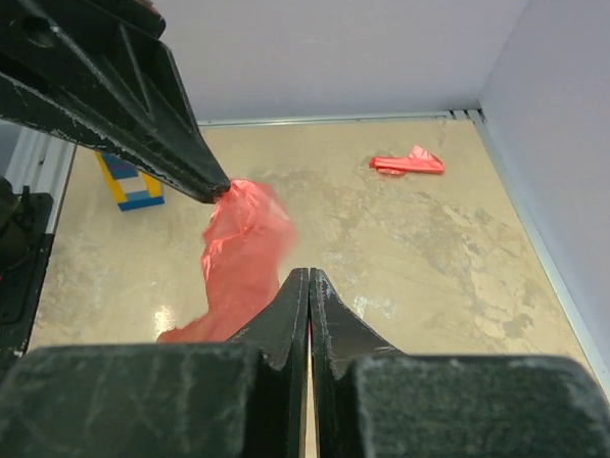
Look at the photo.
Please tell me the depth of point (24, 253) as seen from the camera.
53.7 centimetres
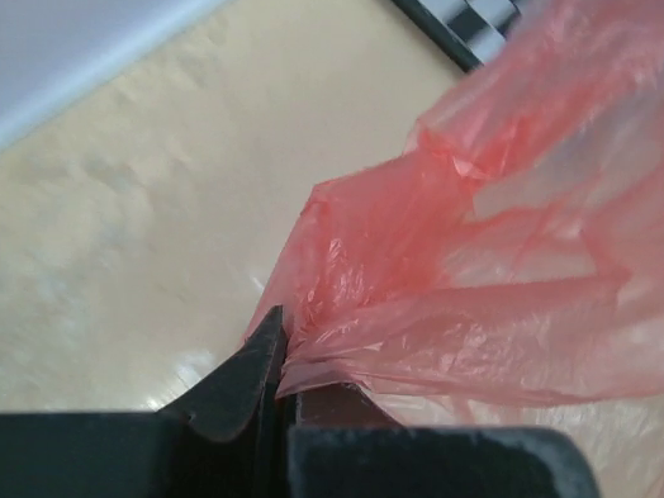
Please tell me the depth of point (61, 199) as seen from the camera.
40.9 centimetres
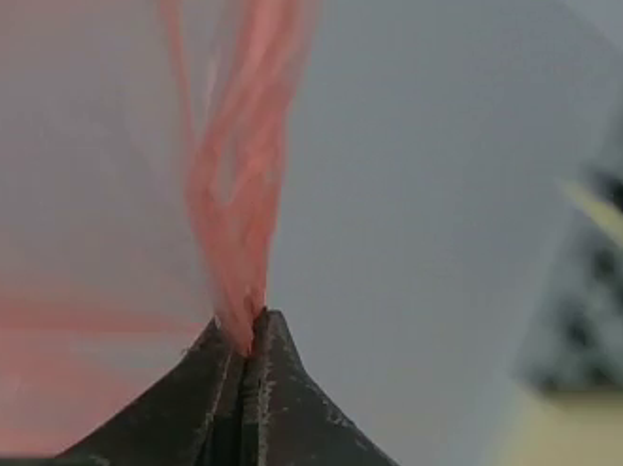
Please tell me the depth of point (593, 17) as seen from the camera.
83.3 centimetres
